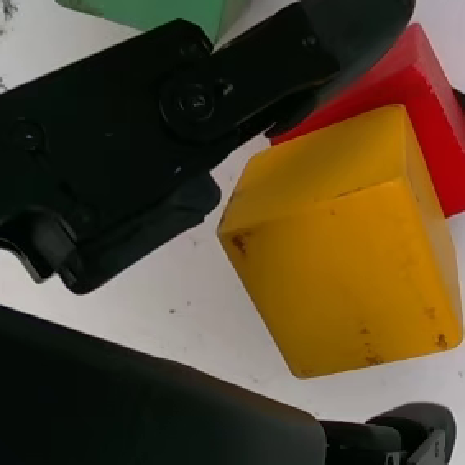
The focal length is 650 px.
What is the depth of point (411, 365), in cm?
29.2
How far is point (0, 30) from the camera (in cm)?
23.3
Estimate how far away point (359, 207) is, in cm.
14.1
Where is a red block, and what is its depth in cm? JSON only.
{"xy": [409, 78], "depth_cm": 17.0}
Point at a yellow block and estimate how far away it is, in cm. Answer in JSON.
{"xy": [332, 230], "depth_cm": 14.5}
